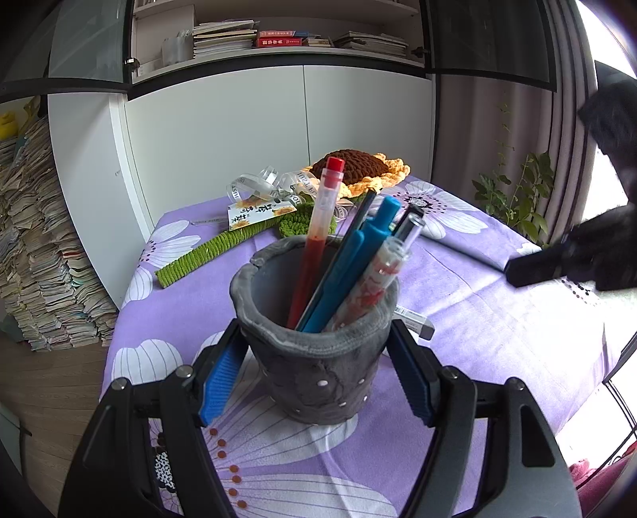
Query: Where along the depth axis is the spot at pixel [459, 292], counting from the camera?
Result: about 21.9 cm
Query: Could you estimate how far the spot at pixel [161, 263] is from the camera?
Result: about 28.5 cm
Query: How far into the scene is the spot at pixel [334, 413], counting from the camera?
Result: about 11.4 cm
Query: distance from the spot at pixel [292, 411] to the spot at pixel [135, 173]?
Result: about 71.2 cm
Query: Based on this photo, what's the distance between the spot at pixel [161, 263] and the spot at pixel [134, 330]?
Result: about 12.2 cm
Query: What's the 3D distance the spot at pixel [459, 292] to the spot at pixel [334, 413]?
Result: about 17.8 cm
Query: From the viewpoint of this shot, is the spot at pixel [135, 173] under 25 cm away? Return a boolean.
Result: false
